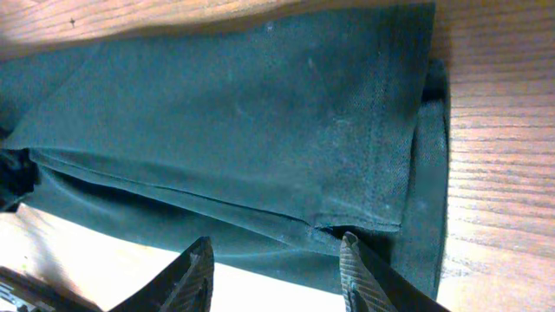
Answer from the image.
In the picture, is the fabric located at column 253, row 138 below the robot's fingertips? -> No.
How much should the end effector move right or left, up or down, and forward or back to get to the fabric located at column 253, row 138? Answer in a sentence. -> You'd move 1.3 cm left, 1.1 cm up and 8.4 cm forward.
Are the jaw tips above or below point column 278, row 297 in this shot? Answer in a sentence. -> In the shot, the jaw tips are above point column 278, row 297.
